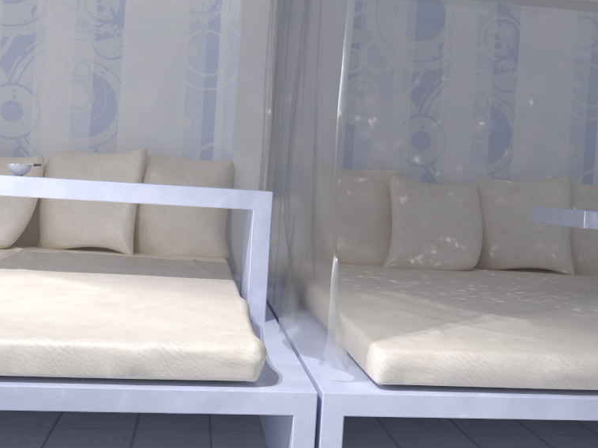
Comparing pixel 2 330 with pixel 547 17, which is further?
pixel 547 17

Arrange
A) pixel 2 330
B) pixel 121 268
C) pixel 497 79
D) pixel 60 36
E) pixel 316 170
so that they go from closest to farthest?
1. pixel 2 330
2. pixel 316 170
3. pixel 121 268
4. pixel 60 36
5. pixel 497 79

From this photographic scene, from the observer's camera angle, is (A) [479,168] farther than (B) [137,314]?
Yes

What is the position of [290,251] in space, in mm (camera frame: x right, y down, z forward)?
(-26, 84, 2168)

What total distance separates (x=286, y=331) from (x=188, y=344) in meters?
0.48

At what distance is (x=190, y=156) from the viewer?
3.77 meters

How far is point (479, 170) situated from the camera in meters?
4.01

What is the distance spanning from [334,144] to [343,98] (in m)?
0.11

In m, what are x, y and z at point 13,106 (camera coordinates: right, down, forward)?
(-1.48, -0.61, 3.62)

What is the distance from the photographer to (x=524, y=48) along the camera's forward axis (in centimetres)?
400

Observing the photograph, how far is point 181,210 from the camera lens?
3427 mm

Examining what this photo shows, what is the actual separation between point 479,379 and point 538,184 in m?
2.29

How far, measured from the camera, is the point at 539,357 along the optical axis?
1.75m

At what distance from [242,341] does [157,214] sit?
184cm

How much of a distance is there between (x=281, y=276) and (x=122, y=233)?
1074mm

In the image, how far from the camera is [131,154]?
11.2 feet

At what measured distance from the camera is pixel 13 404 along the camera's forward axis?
156cm

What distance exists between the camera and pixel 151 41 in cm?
370

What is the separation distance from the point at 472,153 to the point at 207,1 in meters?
1.70

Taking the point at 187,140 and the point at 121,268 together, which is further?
the point at 187,140

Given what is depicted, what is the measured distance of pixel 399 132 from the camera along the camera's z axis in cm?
393

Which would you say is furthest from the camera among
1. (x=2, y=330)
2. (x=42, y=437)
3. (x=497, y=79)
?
(x=497, y=79)

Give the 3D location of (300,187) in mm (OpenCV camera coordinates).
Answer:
(6, -112, 2167)
